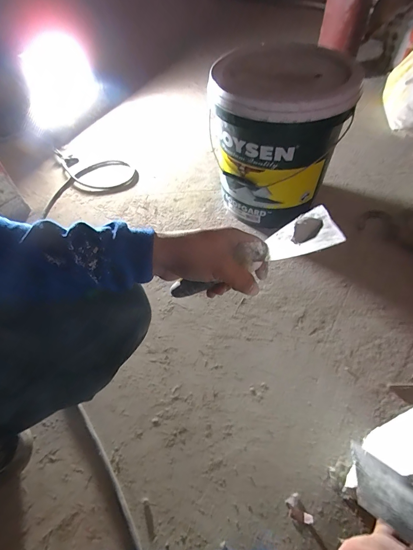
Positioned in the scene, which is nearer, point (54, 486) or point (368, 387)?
point (54, 486)

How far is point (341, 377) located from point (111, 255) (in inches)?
19.23

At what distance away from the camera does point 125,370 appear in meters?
0.617

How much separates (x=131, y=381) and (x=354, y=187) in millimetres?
887

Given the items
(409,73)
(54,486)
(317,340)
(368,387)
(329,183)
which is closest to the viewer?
(54,486)

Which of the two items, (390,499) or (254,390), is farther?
(254,390)

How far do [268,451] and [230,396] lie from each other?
108mm

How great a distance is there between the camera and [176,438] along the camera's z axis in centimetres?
53.5

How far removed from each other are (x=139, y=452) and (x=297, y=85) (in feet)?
2.542

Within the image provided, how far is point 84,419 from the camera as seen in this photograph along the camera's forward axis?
21.95 inches

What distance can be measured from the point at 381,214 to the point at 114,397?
29.22 inches

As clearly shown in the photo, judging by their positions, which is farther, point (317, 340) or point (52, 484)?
point (317, 340)

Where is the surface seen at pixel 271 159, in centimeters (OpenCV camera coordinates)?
(13.6, -24.1, 65.2)

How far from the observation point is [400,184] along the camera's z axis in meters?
0.920

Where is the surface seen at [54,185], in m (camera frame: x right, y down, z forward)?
(-0.502, -0.295, 1.028)

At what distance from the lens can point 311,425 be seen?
1.750 ft

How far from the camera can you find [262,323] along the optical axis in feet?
2.165

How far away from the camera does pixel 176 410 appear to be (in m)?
0.561

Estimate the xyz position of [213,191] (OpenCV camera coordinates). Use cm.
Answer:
(2.2, -25.9, 96.3)

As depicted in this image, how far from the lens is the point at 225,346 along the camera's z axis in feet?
2.080

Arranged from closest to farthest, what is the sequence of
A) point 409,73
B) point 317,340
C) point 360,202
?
point 317,340 < point 360,202 < point 409,73

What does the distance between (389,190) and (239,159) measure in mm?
511

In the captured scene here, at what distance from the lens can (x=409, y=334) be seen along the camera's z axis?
627 mm
